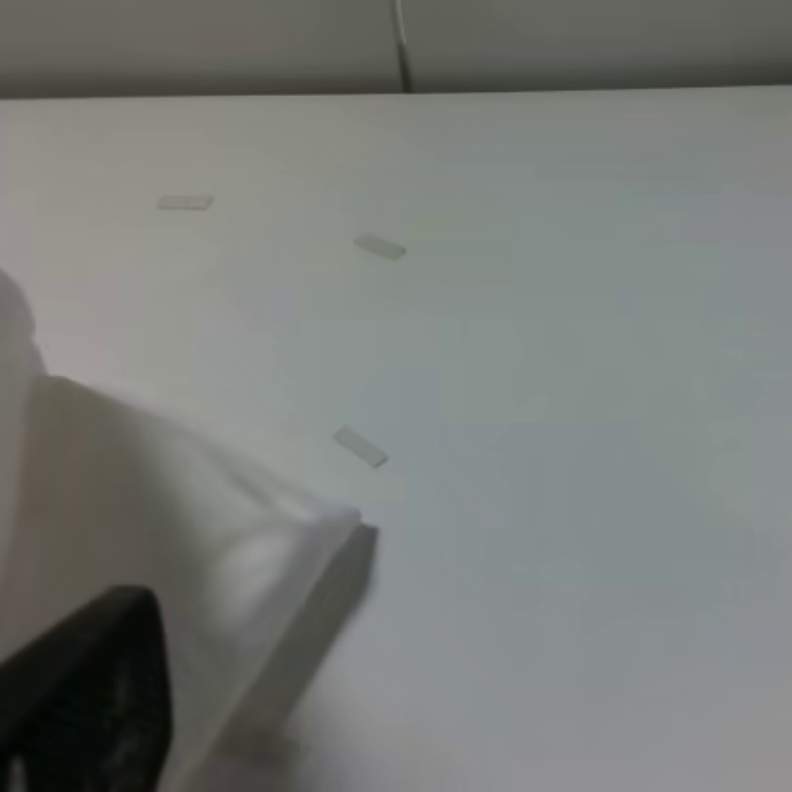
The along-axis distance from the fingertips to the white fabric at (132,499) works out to 25 centimetres.
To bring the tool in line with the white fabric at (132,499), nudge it left.
